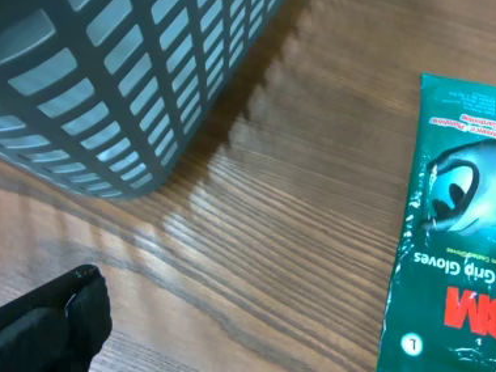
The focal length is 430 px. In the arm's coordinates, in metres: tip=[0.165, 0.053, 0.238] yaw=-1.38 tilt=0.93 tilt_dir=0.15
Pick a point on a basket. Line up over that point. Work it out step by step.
Basket: pixel (80, 20)
Going straight down, the gripper lands at: (290, 334)
Error right in the image ≈ -0.088 m
Error up in the image ≈ 0.102 m
Image right, in the arm's axes = (cos(yaw), sin(yaw)) = (cos(-1.38), sin(-1.38)) = (0.190, -0.982)
Image up, in the arm's axes = (-sin(yaw), cos(yaw)) = (0.982, 0.190)
Move = error right × image right + error up × image up = -0.088 × (0.190, -0.982) + 0.102 × (0.982, 0.190) = (0.083, 0.106) m
New position = tip + move = (0.165, 0.053) + (0.083, 0.106) = (0.248, 0.159) m
Distance to move = √(0.083² + 0.106²) = 0.135 m
Lined up before moving (within 0.02 m)? 0.135 ≥ 0.02, so no
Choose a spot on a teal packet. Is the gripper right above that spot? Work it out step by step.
Teal packet: pixel (478, 225)
Going straight down, the gripper lands at: (290, 334)
Error right in the image ≈ 0.155 m
Error up in the image ≈ 0.083 m
Image right, in the arm's axes = (cos(yaw), sin(yaw)) = (cos(-1.38), sin(-1.38)) = (0.190, -0.982)
Image up, in the arm's axes = (-sin(yaw), cos(yaw)) = (0.982, 0.190)
Move = error right × image right + error up × image up = 0.155 × (0.190, -0.982) + 0.083 × (0.982, 0.190) = (0.111, -0.136) m
New position = tip + move = (0.165, 0.053) + (0.111, -0.136) = (0.276, -0.083) m
Distance to move = √(0.111² + (-0.136)²) = 0.176 m
Lined up (within 0.02 m)? 0.176 ≥ 0.02, so no
